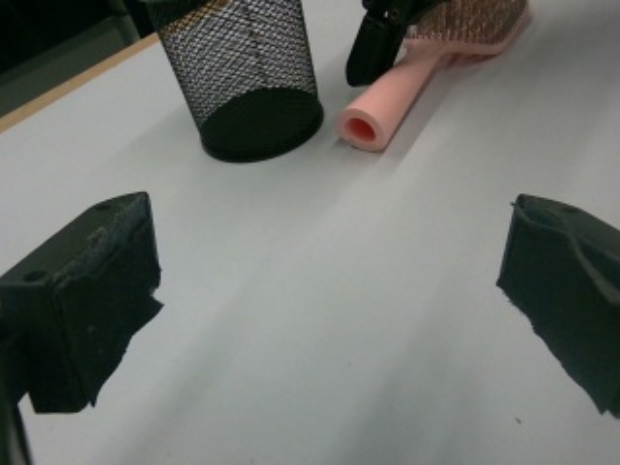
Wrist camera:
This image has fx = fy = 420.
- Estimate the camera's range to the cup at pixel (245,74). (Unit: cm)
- 23.5 cm or so.
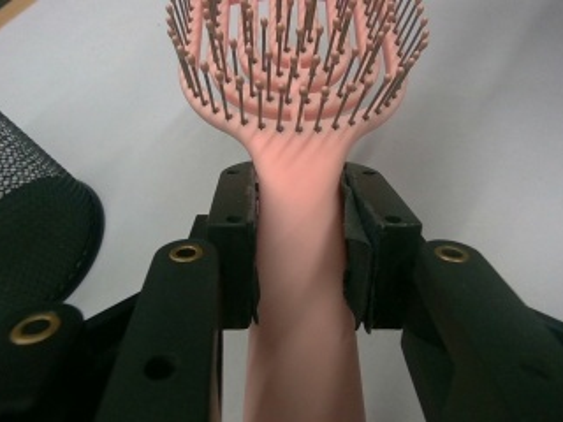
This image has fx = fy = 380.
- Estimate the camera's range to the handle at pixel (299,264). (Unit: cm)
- 9.3 cm or so.
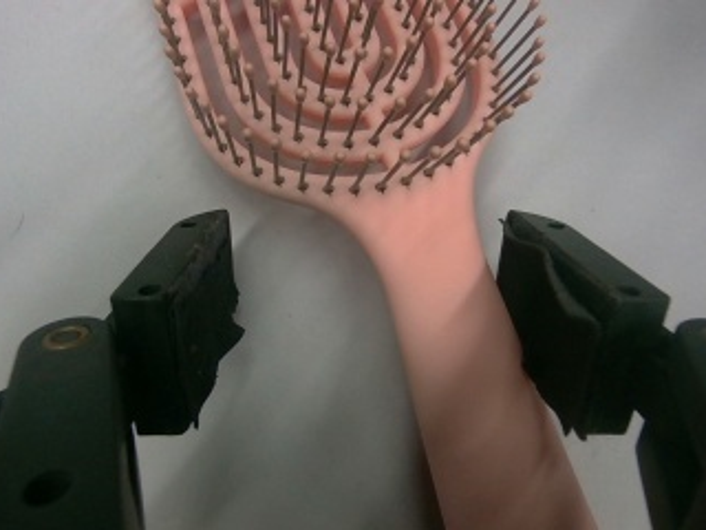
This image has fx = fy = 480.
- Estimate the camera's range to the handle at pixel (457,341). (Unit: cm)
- 8.2 cm or so.
